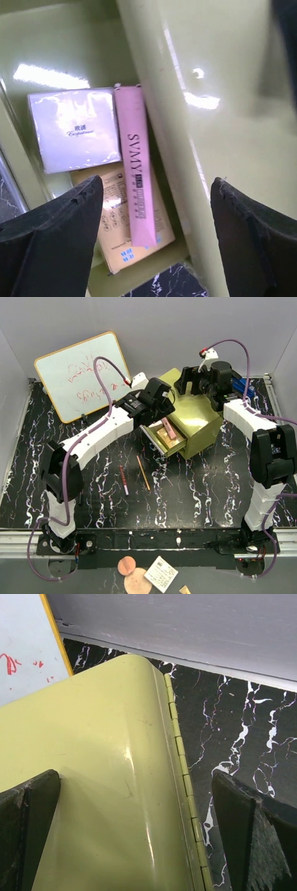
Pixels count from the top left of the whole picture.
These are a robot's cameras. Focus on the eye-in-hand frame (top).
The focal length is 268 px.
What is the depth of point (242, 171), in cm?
18.6
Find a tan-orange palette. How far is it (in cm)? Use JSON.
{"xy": [113, 213], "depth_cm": 21.9}
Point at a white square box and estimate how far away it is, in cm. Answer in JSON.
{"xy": [74, 129], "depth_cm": 18.3}
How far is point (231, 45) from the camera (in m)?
0.163
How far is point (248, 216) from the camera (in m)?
0.089
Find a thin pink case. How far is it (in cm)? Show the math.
Location: (137, 173)
Edge pixels: (124, 170), (151, 166)
Size in pixels = sqrt((151 - 124)^2 + (170 - 166)^2) = 27 px
Physical size ≈ 2.0 cm
Depth = focal length * physical size / size in pixels = 268 * 2.0 / 27 = 19.9 cm
